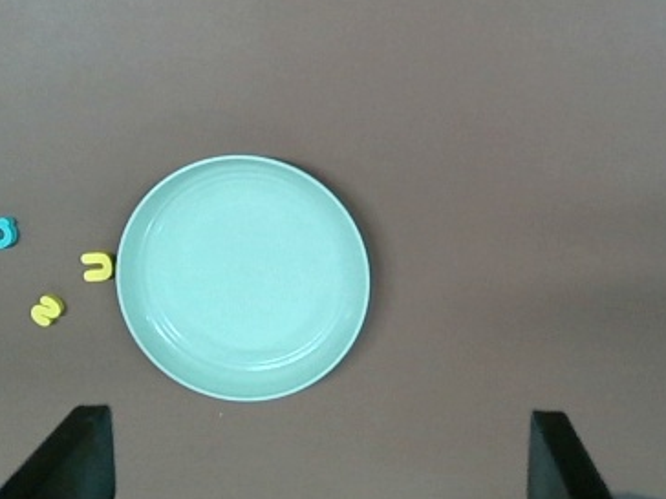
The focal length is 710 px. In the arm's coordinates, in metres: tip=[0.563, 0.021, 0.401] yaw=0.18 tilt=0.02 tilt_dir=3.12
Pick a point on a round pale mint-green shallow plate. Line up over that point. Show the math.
Round pale mint-green shallow plate: at (242, 256)
Spot straight below the gripper: (365, 187)
Gap right in the picture ≈ -0.099 m
Gap up in the picture ≈ -0.055 m
Picture right, in the arm's axes = (cos(yaw), sin(yaw)) = (cos(0.18), sin(0.18)) = (0.984, 0.179)
Picture up, in the arm's axes = (-sin(yaw), cos(yaw)) = (-0.179, 0.984)
Move = gap right × picture right + gap up × picture up = -0.099 × (0.984, 0.179) + (-0.055) × (-0.179, 0.984) = (-0.088, -0.072) m
New position = tip + move = (0.563, 0.021) + (-0.088, -0.072) = (0.475, -0.051) m
Length of the move = √((-0.088)² + (-0.072)²) = 0.114 m
Lined up before the move (within 0.02 m)? 0.114 ≥ 0.02, so no
